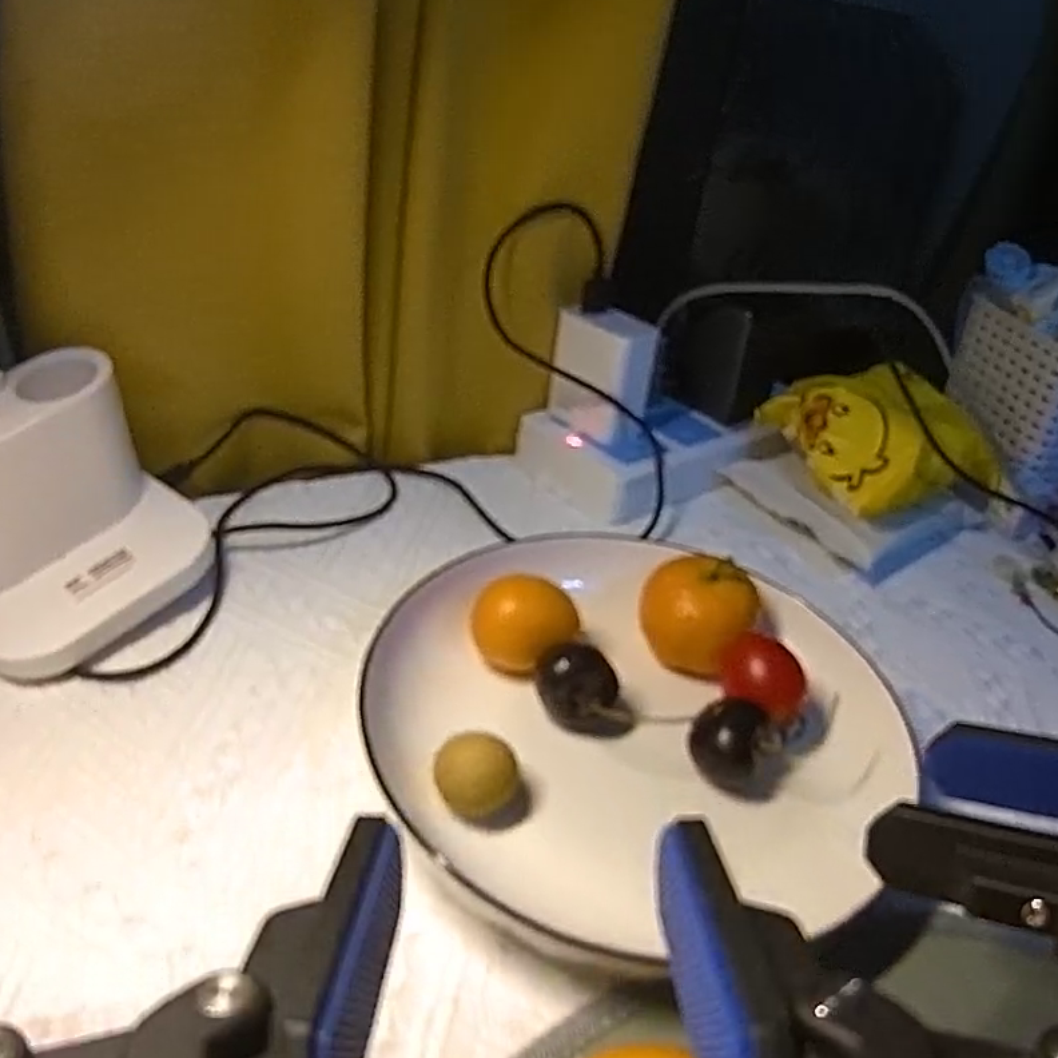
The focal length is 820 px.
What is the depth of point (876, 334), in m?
0.43
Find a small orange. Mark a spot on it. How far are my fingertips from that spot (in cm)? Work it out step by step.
Where the fingertips would meet: pixel (520, 853), depth ≈ 13.1 cm
Small orange: pixel (696, 600), depth ≈ 27.5 cm
Forward = object depth - fingertip depth = 27.5 - 13.1 = 14.4 cm
Right of the fingertips ≈ 6.0 cm
Down from the fingertips ≈ -4.9 cm
Distance = √(forward² + right² + down²) = √(14.4² + 6.0² + (-4.9)²) = 16.4 cm
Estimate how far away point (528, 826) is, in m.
0.23
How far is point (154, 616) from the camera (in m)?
0.28
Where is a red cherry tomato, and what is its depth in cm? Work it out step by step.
Position in the image: (763, 672)
Opposite edges: (725, 654), (805, 696)
Span in the image = √((805 - 725)² + (696 - 654)²) = 90 px
Actual span ≈ 3.0 cm
Distance from the camera = focal length × actual span / span in the image = 820 × 3.0 / 90 = 27.3 cm
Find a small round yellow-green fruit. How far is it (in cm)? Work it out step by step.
Position in the image: (473, 768)
Opposite edges: (476, 732), (476, 820)
Span in the image = 820 - 732 = 88 px
Actual span ≈ 2.5 cm
Distance from the camera = focal length × actual span / span in the image = 820 × 2.5 / 88 = 23.3 cm
